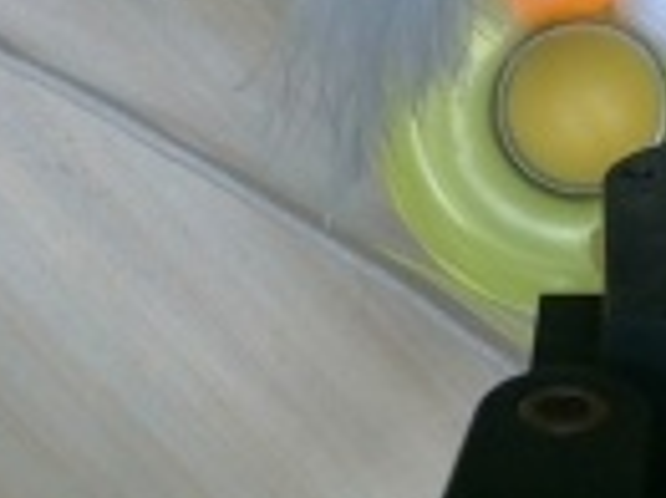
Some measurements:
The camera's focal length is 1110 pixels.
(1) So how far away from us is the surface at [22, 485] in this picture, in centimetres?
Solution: 40.3
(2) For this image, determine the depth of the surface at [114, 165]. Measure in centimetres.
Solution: 37.5
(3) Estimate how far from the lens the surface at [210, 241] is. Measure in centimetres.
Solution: 37.7
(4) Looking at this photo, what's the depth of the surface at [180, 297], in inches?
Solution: 15.0
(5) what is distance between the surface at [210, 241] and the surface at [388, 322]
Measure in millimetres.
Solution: 63
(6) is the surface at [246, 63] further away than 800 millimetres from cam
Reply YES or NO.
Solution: NO
